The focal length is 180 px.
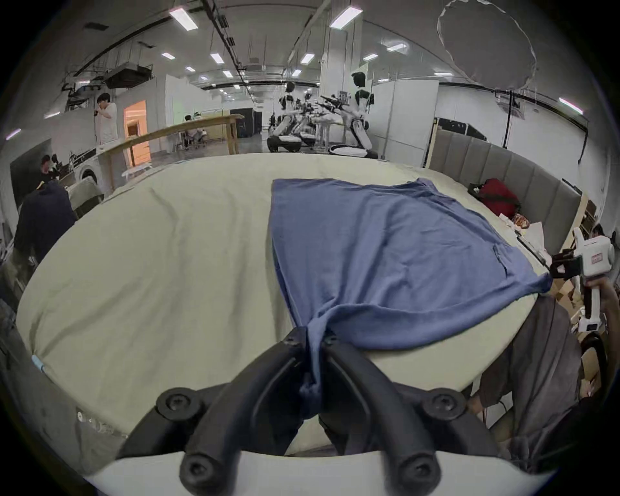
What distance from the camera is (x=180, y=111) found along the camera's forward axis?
4418 mm

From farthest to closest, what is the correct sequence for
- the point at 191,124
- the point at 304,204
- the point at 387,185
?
the point at 191,124 → the point at 387,185 → the point at 304,204

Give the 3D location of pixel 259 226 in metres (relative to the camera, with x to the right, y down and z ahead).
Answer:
(-0.082, -0.035, 0.286)

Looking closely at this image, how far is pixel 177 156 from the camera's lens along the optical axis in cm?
409.9

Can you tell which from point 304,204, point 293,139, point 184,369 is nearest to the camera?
point 184,369

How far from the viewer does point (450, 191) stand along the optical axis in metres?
0.681

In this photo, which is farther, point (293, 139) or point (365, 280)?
point (293, 139)

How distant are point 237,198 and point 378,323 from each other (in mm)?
364

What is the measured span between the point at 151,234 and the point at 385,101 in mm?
4087

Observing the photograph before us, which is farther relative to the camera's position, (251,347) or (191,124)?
(191,124)

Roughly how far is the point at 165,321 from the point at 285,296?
0.432 feet

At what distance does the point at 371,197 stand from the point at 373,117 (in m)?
4.007

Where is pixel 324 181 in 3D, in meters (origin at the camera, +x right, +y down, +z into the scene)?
(0.038, -0.177, 0.467)

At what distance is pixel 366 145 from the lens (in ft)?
7.754

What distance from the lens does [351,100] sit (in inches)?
78.91

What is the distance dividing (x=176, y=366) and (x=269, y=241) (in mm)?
193

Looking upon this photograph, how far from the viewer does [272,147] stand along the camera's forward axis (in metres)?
3.290

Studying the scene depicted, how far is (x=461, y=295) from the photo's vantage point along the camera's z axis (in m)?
0.174

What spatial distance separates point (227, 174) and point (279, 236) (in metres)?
0.440

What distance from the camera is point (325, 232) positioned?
276 mm

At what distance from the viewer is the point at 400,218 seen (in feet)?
1.097

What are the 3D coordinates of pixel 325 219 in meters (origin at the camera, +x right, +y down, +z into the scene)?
(0.027, -0.049, 0.308)

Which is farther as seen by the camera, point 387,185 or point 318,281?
point 387,185
